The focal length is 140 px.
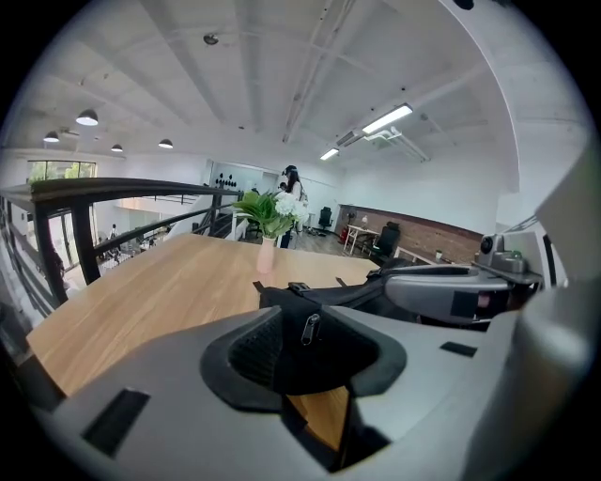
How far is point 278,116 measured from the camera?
11.087 ft

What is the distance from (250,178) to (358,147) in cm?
416.2

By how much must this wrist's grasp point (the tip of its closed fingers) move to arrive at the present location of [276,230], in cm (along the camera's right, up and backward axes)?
(-8.8, 8.2, -34.6)

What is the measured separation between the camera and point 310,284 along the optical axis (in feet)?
1.585

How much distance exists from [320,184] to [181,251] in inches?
219.28

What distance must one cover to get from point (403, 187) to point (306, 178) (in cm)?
348.9

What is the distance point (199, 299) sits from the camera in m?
0.285

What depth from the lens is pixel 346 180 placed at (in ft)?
17.268

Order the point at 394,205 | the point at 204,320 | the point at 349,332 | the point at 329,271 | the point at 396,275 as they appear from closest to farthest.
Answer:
the point at 349,332, the point at 396,275, the point at 204,320, the point at 329,271, the point at 394,205

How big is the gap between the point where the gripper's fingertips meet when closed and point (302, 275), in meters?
0.434

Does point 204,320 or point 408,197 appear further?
point 408,197

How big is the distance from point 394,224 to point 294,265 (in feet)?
11.355

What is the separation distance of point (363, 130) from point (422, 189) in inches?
70.46

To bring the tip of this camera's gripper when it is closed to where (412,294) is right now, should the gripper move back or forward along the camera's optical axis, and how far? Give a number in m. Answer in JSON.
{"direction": "back", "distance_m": 0.022}

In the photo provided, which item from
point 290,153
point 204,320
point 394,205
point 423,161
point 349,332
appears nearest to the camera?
point 349,332

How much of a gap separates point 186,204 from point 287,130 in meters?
4.219

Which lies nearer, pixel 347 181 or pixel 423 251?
pixel 423 251

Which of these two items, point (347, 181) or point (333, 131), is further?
point (347, 181)

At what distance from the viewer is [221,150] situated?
448.8 cm

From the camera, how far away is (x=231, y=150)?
461.6 cm

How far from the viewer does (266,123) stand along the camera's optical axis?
12.540 ft

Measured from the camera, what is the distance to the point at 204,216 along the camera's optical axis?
354.6 cm

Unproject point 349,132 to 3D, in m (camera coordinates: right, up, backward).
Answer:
(1.116, 2.439, -2.704)

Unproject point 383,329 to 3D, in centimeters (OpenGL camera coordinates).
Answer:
(4.4, -4.8, -6.2)

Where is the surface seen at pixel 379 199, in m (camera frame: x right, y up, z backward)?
(2.228, 1.123, -3.632)

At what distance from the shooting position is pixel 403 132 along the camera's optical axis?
218.1 centimetres

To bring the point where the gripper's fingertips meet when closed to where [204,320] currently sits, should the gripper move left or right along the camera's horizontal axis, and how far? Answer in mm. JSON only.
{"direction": "left", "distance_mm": 207}
